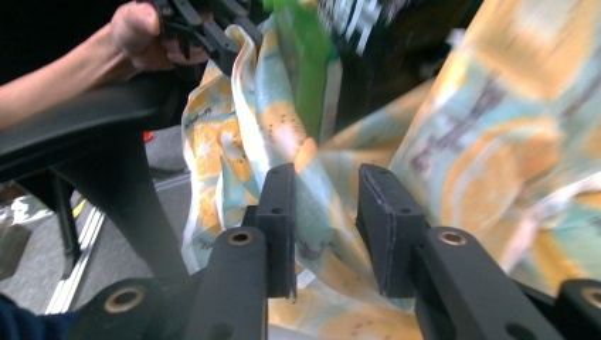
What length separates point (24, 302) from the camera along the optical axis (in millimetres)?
1079

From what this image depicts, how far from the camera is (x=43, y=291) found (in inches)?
43.13

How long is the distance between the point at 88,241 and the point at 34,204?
0.480 metres

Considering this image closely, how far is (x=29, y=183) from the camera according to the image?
1.100 meters

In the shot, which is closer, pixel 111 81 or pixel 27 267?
pixel 111 81

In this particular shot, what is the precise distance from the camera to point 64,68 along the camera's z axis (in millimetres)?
320

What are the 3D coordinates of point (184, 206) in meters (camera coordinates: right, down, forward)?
(-0.470, 0.150, 1.258)

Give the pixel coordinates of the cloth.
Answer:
(496, 105)

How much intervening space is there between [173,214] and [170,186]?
178 millimetres

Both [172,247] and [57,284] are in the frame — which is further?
[57,284]

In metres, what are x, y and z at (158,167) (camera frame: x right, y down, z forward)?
(-0.681, -0.007, 1.476)

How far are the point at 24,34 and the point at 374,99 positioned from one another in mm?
1335

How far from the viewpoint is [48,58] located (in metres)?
1.062

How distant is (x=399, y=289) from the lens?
76 mm

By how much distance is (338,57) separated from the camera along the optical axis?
156mm

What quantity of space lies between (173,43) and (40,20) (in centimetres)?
107.2

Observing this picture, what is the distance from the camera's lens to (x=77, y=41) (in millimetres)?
1049

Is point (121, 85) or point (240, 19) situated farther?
point (121, 85)
